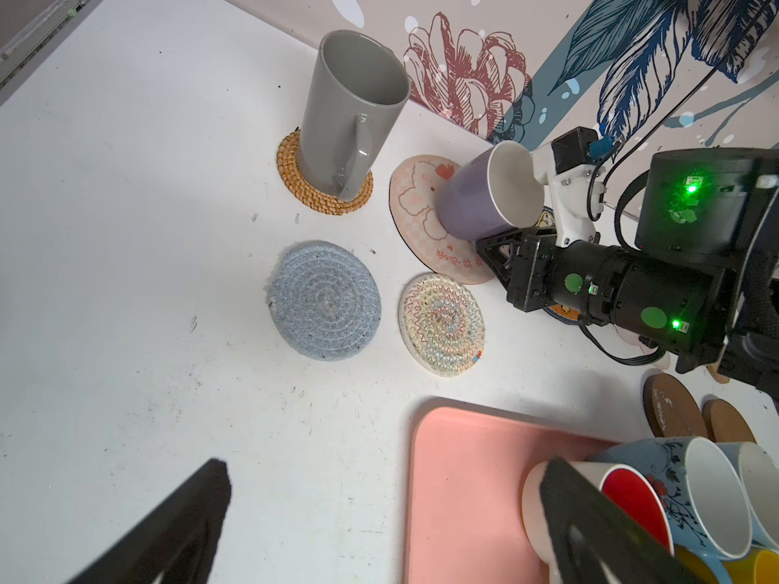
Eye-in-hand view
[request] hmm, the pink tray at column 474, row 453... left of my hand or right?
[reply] right
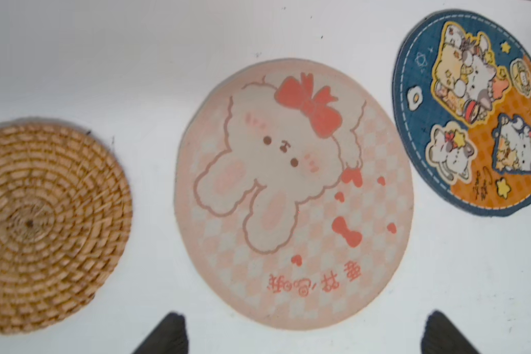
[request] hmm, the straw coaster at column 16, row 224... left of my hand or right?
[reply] left
